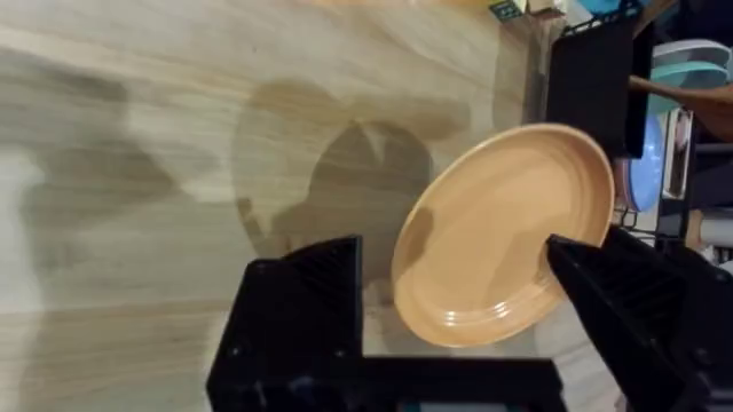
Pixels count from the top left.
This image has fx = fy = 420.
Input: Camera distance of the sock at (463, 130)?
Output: The camera can't see the sock from here.
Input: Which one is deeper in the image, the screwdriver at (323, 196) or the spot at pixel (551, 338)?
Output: No screwdriver in view, so I can't say.
Input: So how far away from us is the plate at (504, 235) in this picture?
Output: 30.0 cm
